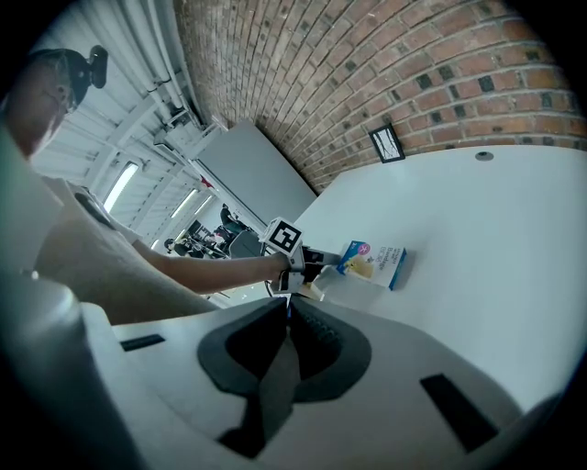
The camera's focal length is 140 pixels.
1. What is the distance between the camera and the box at (374, 262), in meters? No need to be exact.
~0.26 m
2. Looking at this photo, what's the depth of the spot at (309, 171), in meters? No need to be exact.
~1.09 m
3. Is the spot at (364, 254) at less than 0.2 m from the camera? Yes or no?
No
4. Give me the depth of the spot at (350, 269). [meters] No need to be exact.
~0.29 m
5. Give the depth of the spot at (179, 133) relative to the camera. [meters] No need to be exact.
~1.54 m
6. Distance from camera to the spot at (377, 113) minus distance to the spot at (276, 281): what is it, in meters? No need to be exact.
~0.09 m
7. Tell me how far it is between the box at (374, 262) and the spot at (276, 281). [meters] No need to be exact.
~0.21 m
